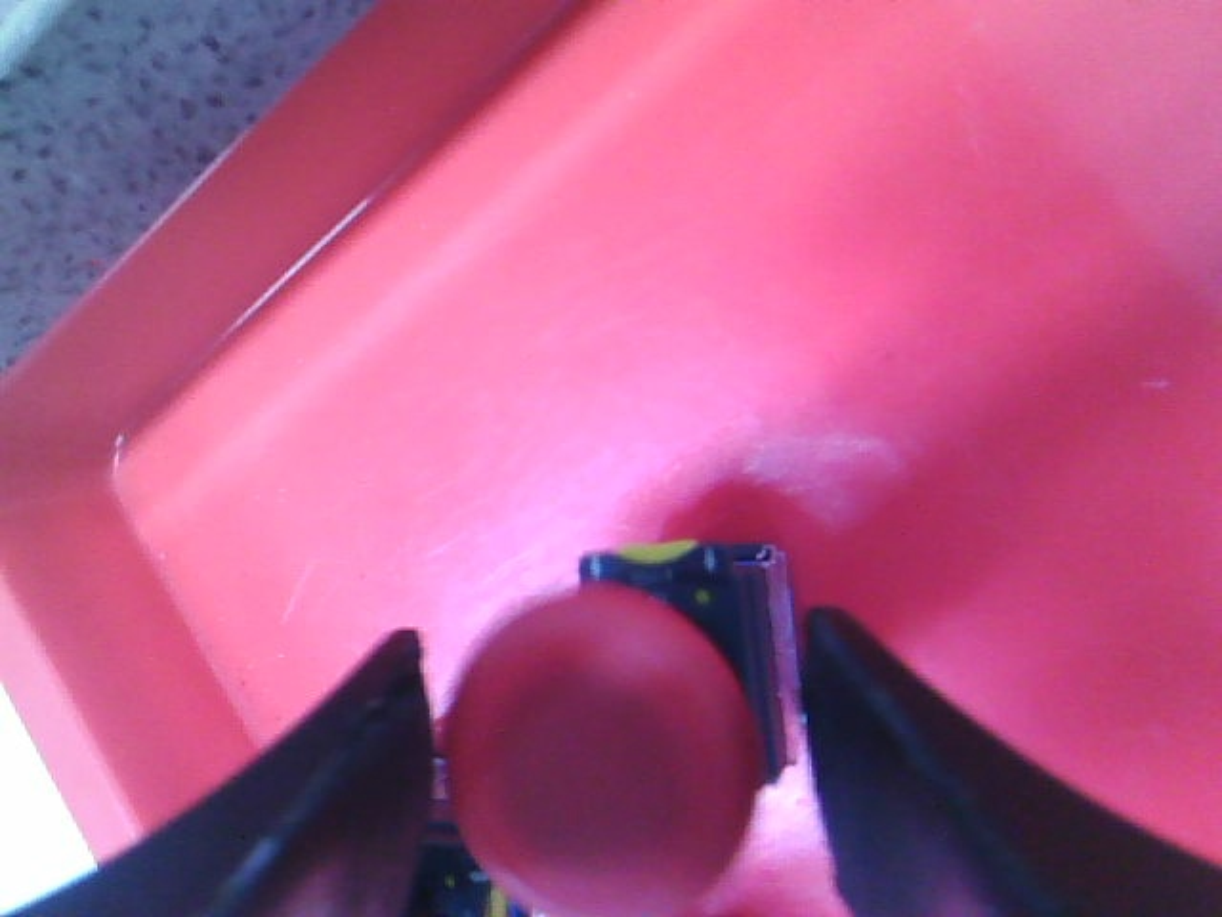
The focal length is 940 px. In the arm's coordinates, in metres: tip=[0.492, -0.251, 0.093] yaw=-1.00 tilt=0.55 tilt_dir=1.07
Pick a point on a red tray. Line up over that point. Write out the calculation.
Red tray: pixel (837, 281)
Spot straight below the gripper: (629, 694)
Gap right in the picture: about 0.024 m
Gap up in the picture: about 0.065 m
Picture right, in the arm's axes = (cos(yaw), sin(yaw)) = (cos(-1.00), sin(-1.00)) = (0.540, -0.841)
Picture up, in the arm's axes = (-sin(yaw), cos(yaw)) = (0.841, 0.540)
Move = gap right * picture right + gap up * picture up = 0.024 * (0.540, -0.841) + 0.065 * (0.841, 0.540) = (0.068, 0.015) m
New position = tip + move = (0.492, -0.251) + (0.068, 0.015) = (0.560, -0.236) m
Length of the move = sqrt(0.068^2 + 0.015^2) = 0.070 m
Lined up before the move (within 0.02 m)? 0.070 >= 0.02, so no
